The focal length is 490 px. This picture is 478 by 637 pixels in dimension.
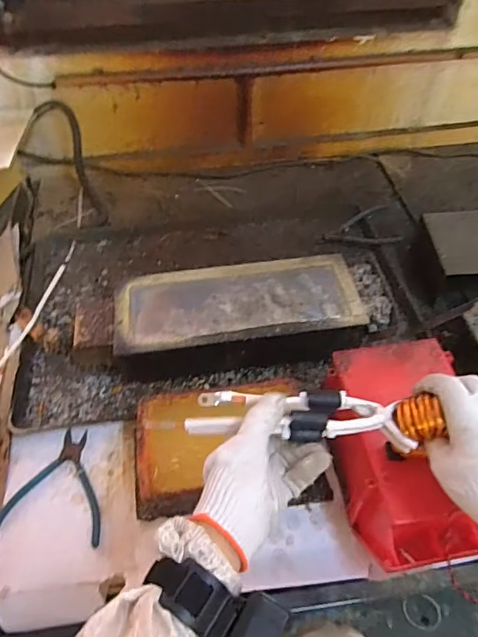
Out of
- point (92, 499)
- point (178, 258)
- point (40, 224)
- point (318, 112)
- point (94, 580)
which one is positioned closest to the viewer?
point (94, 580)

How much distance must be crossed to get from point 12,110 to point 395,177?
0.796m

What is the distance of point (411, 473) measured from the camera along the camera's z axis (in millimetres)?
486

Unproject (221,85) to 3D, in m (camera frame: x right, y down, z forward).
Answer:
(-0.035, -0.463, 0.973)

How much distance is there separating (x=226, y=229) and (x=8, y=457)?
1.706 ft

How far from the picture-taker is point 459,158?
1130 mm

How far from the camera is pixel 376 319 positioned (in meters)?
0.670

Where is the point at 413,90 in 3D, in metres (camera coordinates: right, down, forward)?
(0.368, -0.480, 1.034)

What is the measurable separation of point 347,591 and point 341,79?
3.666 feet

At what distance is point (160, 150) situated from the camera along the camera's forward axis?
1.081m

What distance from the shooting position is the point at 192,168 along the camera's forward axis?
111.4 cm

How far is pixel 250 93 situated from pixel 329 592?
1092mm

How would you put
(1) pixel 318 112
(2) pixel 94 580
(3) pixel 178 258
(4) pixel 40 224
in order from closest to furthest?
(2) pixel 94 580 → (3) pixel 178 258 → (4) pixel 40 224 → (1) pixel 318 112

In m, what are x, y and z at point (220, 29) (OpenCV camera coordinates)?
(-0.035, -0.550, 0.932)

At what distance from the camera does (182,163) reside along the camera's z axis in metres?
1.105

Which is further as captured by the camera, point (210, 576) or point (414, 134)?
point (414, 134)

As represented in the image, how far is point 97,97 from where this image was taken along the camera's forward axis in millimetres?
969

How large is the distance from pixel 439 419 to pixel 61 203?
85.7cm

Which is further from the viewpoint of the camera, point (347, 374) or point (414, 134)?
point (414, 134)

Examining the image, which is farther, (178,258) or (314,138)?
(314,138)

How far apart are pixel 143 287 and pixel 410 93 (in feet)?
2.424

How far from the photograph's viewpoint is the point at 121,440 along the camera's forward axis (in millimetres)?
651

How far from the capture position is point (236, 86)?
3.230 ft
